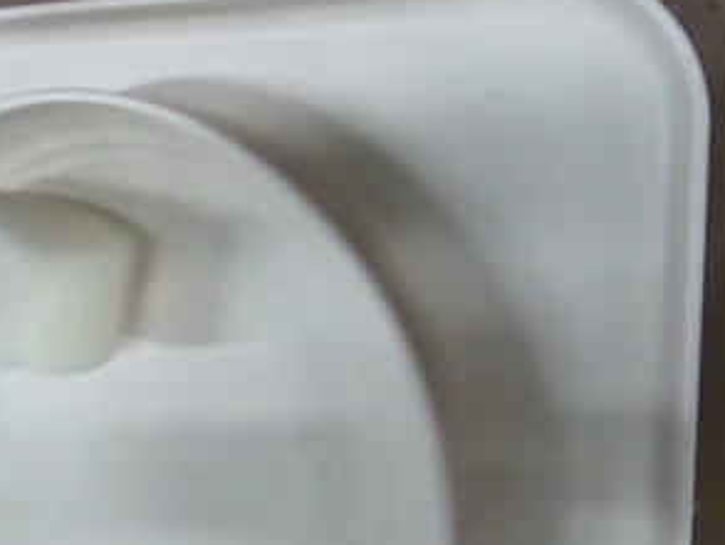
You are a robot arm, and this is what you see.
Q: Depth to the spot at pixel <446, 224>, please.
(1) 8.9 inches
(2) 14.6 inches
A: (1) 8.9 inches
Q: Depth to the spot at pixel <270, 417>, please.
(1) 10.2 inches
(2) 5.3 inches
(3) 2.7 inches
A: (1) 10.2 inches
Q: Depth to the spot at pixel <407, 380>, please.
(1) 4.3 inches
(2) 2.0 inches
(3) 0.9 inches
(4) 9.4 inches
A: (4) 9.4 inches
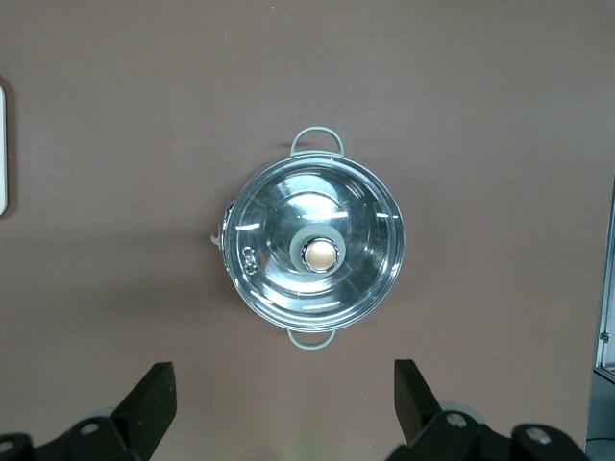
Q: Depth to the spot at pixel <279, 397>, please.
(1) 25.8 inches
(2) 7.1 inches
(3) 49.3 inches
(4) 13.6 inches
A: (1) 25.8 inches
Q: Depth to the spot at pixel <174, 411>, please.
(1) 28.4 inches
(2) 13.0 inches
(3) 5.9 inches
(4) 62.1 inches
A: (3) 5.9 inches
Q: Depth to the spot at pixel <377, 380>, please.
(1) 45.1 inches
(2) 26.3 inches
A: (2) 26.3 inches
